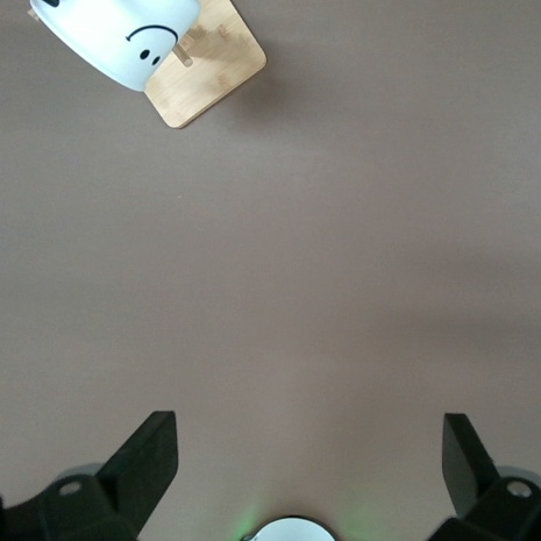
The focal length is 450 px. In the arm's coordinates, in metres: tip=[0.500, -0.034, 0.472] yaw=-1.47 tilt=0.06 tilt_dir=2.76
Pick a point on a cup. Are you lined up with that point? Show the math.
Cup: pixel (123, 29)
Where the gripper would land: (341, 262)
Error right in the image ~ -0.149 m
Error up in the image ~ 0.214 m
Image right, in the arm's axes = (cos(yaw), sin(yaw)) = (cos(-1.47), sin(-1.47)) = (0.101, -0.995)
Image up, in the arm's axes = (-sin(yaw), cos(yaw)) = (0.995, 0.101)
Move = error right * image right + error up * image up = -0.149 * (0.101, -0.995) + 0.214 * (0.995, 0.101) = (0.198, 0.170) m
Target = tip + move = (0.500, -0.034) + (0.198, 0.170) = (0.698, 0.136) m
Length of the move = sqrt(0.198**2 + 0.170**2) = 0.261 m
Lined up (within 0.02 m)? 0.261 >= 0.02, so no
